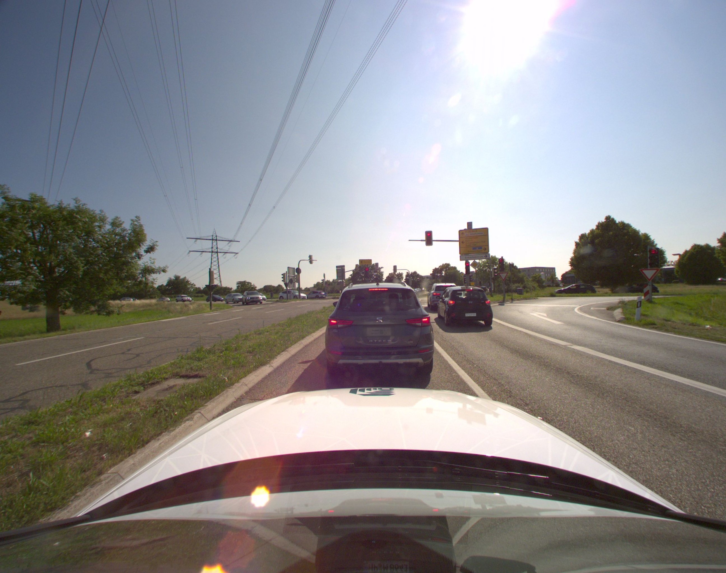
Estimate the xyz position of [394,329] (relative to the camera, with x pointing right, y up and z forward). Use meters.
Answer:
(0.40, -0.67, 4.11)

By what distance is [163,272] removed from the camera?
15.2 meters

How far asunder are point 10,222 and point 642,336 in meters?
21.6

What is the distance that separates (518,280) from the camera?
69.4m

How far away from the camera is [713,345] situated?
6.36 metres

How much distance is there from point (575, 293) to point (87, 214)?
36800mm

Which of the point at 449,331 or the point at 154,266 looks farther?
the point at 154,266

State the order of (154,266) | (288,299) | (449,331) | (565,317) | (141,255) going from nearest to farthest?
(449,331)
(565,317)
(141,255)
(154,266)
(288,299)

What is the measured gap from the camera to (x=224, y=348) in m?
6.00

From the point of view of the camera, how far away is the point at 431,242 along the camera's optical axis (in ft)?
81.8

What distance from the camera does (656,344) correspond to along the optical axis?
6.62m

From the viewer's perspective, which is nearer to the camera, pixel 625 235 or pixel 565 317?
pixel 565 317

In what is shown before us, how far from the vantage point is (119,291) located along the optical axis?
15.8m

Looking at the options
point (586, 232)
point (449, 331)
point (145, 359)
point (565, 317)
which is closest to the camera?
point (145, 359)

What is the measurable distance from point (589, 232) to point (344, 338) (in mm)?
49434

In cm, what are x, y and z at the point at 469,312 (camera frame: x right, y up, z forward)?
(368, -100, 982)

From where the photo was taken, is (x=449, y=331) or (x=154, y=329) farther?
(x=154, y=329)

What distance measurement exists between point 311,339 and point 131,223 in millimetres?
13074

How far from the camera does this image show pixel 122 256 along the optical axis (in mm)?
13548

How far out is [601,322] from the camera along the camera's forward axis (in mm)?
10499

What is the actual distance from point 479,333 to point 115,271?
647 inches

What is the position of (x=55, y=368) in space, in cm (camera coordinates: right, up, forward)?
(-626, -165, 544)

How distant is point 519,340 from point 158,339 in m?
10.5
